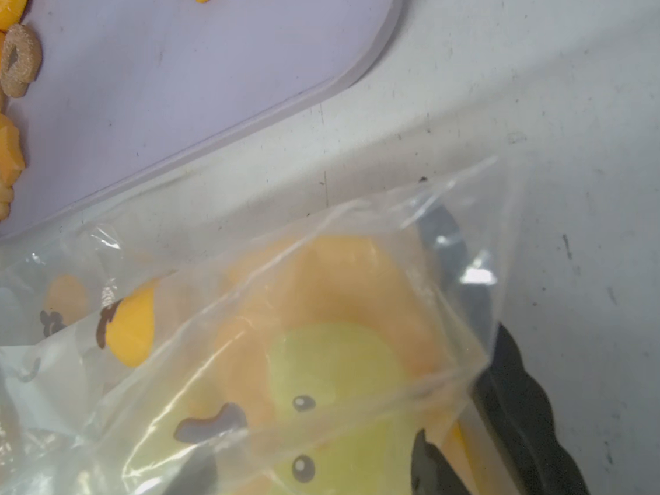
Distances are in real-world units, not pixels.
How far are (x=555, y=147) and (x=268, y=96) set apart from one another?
3.99 inches

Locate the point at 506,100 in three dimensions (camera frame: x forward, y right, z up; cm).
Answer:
(11.8, 4.9, 3.9)

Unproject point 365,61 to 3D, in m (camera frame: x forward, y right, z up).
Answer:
(0.135, 0.012, 0.059)

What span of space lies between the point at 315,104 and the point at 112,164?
0.135 m

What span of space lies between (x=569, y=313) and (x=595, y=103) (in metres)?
0.051

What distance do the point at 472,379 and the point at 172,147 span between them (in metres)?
0.158

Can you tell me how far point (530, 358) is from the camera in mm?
113

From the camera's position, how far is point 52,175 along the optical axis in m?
0.248

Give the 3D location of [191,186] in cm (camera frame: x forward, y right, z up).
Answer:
(18.0, -6.7, 2.7)

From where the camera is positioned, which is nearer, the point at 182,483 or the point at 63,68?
the point at 182,483

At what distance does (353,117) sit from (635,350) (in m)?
0.098

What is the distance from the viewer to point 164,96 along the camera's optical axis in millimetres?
190

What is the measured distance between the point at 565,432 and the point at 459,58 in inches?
3.97

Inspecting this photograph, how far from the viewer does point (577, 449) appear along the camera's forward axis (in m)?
0.108

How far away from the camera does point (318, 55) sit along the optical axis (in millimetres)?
147

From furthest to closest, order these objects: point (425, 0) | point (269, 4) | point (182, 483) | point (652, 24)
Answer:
point (269, 4), point (425, 0), point (652, 24), point (182, 483)

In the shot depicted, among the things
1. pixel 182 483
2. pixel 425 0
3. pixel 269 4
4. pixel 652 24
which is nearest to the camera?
pixel 182 483

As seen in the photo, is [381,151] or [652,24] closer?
[652,24]

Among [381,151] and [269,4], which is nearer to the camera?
[381,151]

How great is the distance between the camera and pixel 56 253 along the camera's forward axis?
24.5 centimetres

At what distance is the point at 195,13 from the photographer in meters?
0.181

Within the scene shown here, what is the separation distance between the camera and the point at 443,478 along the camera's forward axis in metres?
0.083

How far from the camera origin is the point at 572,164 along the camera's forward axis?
11.1 cm
